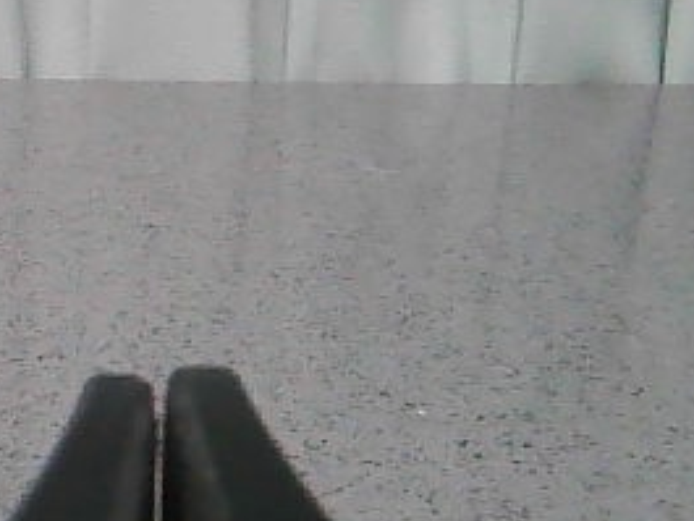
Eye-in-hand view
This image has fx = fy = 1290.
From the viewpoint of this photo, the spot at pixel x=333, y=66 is 0.79 meters away.
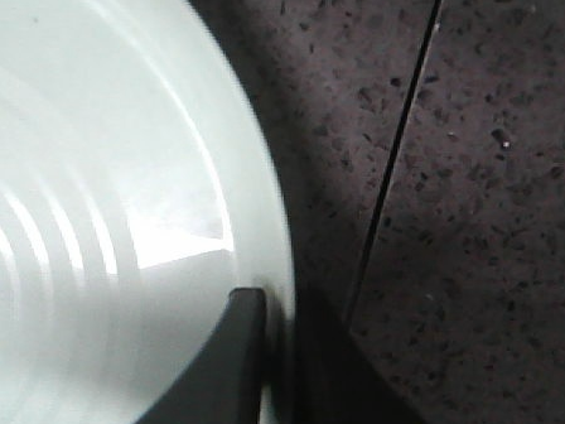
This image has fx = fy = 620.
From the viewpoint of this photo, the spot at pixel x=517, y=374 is 0.13 meters away.
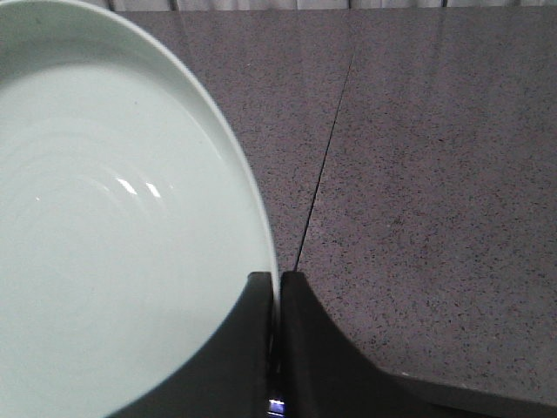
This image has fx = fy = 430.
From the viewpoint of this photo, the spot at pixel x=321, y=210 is 0.43 meters away.
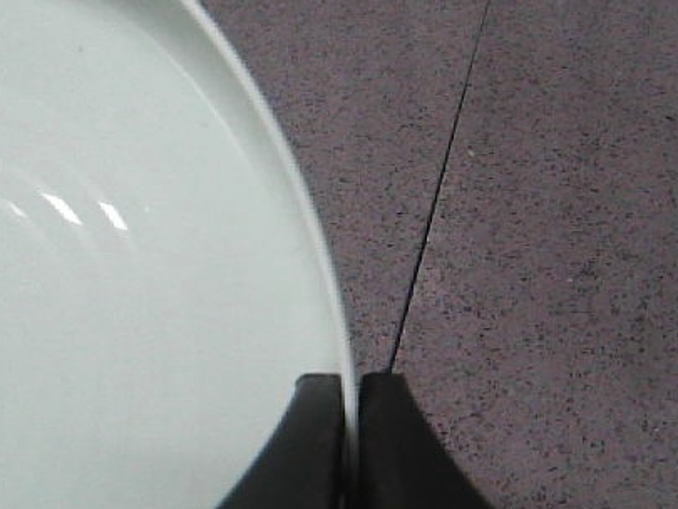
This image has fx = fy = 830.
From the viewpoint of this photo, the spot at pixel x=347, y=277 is 0.43 meters away.
